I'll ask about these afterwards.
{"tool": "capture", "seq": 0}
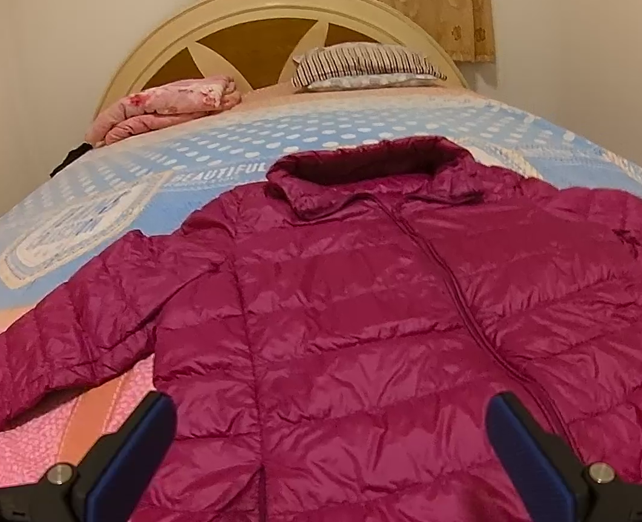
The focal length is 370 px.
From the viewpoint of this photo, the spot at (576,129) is 1.468 metres away.
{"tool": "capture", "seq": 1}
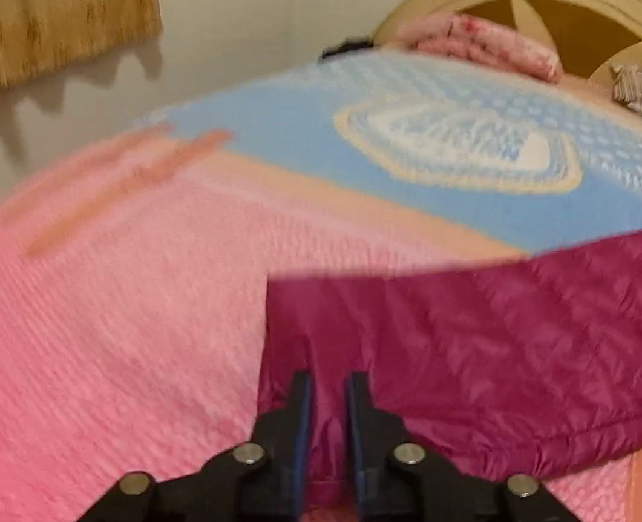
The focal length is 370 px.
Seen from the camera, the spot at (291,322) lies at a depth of 0.165 metres.
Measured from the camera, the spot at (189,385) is 0.152 metres away.
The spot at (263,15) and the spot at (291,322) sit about 1.803 metres from each other.
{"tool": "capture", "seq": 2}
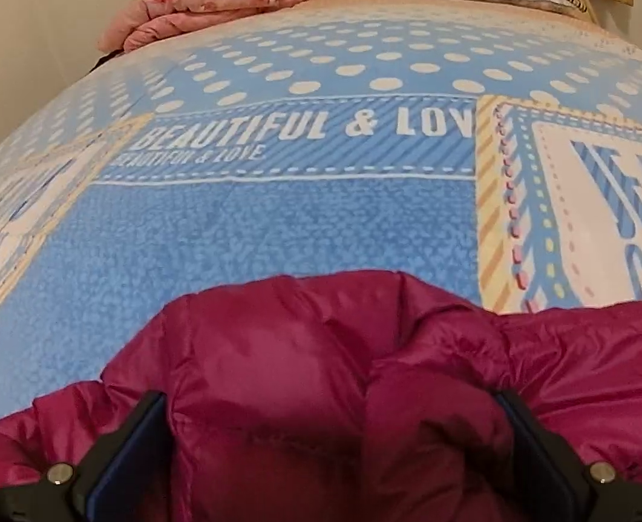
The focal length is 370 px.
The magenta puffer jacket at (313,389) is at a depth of 0.090 metres.
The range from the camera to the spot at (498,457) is 0.082 metres.
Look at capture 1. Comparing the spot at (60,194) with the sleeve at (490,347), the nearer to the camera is the sleeve at (490,347).
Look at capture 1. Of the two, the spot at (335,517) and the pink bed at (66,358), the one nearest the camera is the spot at (335,517).
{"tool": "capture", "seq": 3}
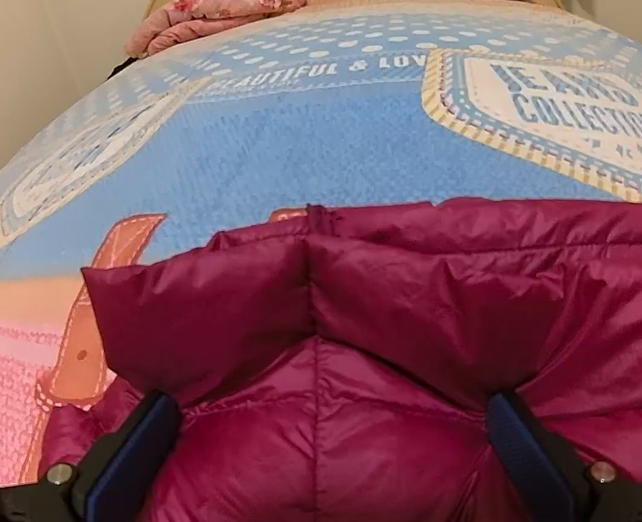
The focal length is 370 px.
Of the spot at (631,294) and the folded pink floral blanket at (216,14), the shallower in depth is the spot at (631,294).
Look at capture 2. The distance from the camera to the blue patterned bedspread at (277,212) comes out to 0.187 metres.
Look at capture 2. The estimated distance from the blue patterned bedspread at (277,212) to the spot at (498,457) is 0.148 metres.
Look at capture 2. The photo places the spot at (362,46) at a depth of 0.394 metres.
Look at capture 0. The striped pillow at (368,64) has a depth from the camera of 1.283 metres.
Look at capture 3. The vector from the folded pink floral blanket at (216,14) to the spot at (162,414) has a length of 1.115 metres.
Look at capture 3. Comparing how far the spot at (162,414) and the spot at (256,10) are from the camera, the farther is the spot at (256,10).
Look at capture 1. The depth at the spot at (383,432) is 0.085 metres.
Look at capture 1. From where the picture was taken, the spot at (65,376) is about 0.150 metres away.
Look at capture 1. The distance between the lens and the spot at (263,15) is 1.481 metres.
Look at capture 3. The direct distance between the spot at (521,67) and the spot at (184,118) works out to 0.380 metres.
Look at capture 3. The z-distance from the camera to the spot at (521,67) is 0.339 metres.
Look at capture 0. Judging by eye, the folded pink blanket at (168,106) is 1.097 metres from the camera.
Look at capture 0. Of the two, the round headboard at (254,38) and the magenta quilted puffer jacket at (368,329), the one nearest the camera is the magenta quilted puffer jacket.
